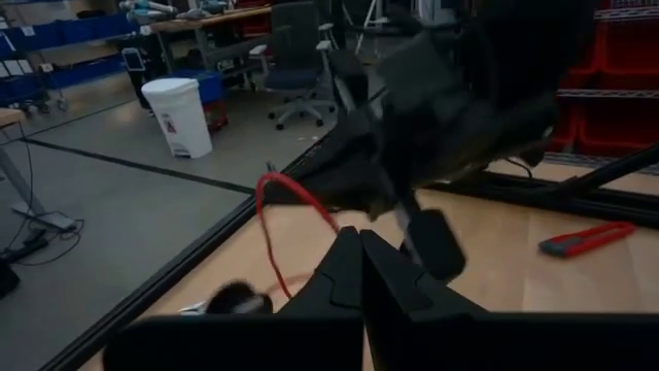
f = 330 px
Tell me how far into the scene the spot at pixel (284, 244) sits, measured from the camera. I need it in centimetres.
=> About 57.4 cm from the camera.
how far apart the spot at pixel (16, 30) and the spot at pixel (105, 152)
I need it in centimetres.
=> approx 194.3 cm
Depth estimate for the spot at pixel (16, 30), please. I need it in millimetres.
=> The spot at pixel (16, 30) sits about 3572 mm away.
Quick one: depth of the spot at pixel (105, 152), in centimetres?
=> It's roughly 307.2 cm from the lens.
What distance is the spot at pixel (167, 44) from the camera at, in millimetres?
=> 3248 mm or so.
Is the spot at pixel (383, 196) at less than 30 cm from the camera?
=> yes
